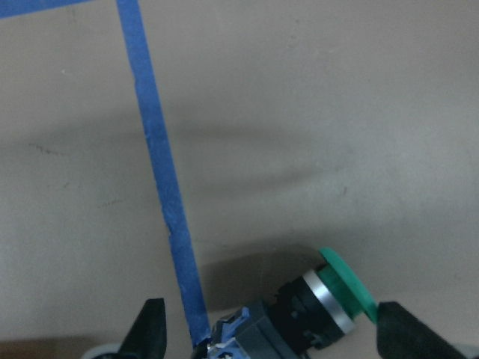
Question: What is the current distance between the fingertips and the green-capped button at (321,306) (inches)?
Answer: 1.0 inches.

